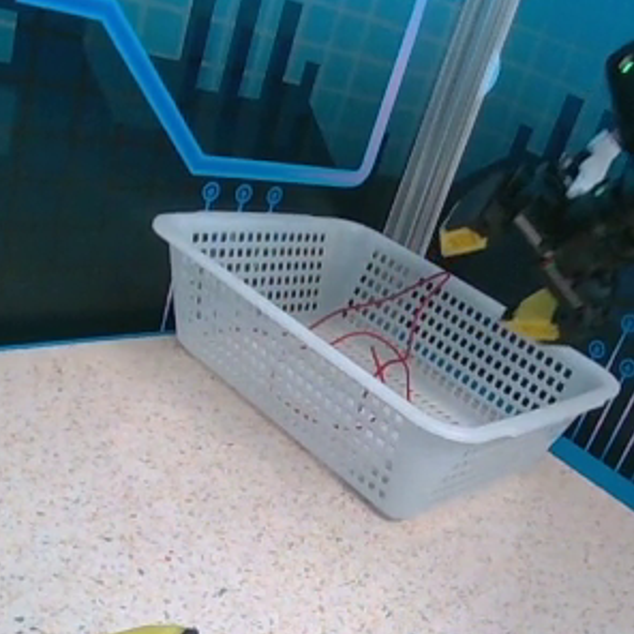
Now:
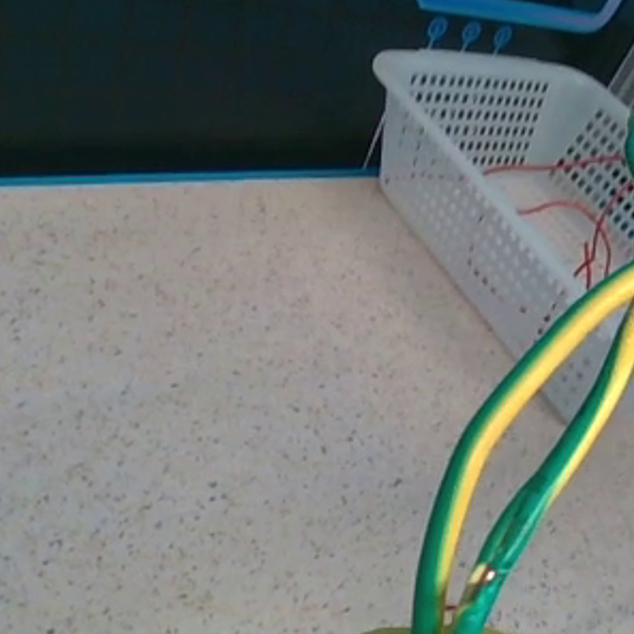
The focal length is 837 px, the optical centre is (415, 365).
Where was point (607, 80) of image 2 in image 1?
[380, 227]
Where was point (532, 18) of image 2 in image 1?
[298, 177]
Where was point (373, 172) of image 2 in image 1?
[170, 330]
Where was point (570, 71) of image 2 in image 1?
[344, 222]
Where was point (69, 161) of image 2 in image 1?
out of view
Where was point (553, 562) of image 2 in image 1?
out of view
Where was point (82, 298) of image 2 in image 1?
out of view
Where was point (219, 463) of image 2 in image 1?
[25, 598]
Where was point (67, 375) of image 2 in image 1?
out of view
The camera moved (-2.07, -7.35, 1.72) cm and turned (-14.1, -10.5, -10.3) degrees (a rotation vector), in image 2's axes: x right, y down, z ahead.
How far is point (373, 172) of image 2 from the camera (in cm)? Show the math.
Same point in image 1: (170, 330)
Lens distortion: small
Corrected for the turn = (170, 330) rotated by (14.1, 10.5, 10.3) degrees = (351, 92)
Shift in y = 92 - 172 = -80 px
Pixels from centre = 92 - 365 = -273 px
Depth = (focal length * move down - pixels from centre * move ahead) / shift = (837 * (-7.35) - (-273) * 1.72) / (-80) = (-6151.95 - (-469.56)) / (-80) = -5682.39 / (-80) = 71.0 cm
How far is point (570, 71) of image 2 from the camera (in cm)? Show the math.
Same point in image 1: (344, 222)
Lens distortion: small
Corrected for the turn = (344, 222) rotated by (14.1, 10.5, 10.3) degrees = (547, -2)
Shift in y = -2 - 71 = -73 px
Pixels from centre = -2 - 365 = -367 px
Depth = (focal length * move down - pixels from centre * move ahead) / shift = (837 * (-7.35) - (-367) * 1.72) / (-73) = (-6151.95 - (-631.24)) / (-73) = -5520.71 / (-73) = 75.6 cm
